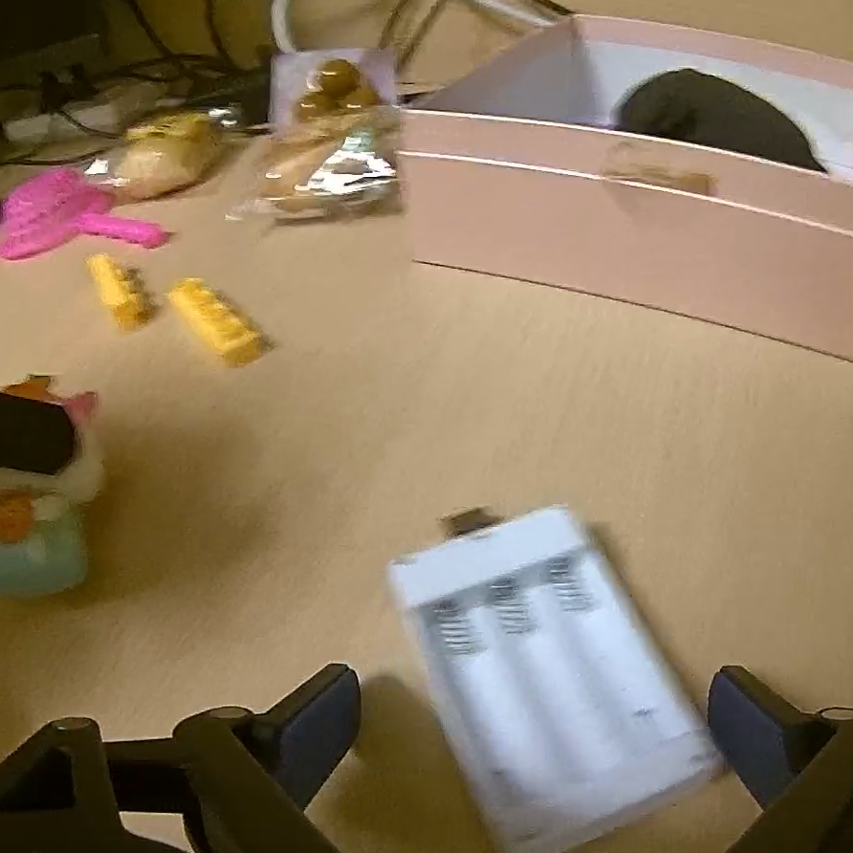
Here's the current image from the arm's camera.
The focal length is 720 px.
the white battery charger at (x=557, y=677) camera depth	168 millimeters.
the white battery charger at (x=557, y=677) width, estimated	55 millimeters.
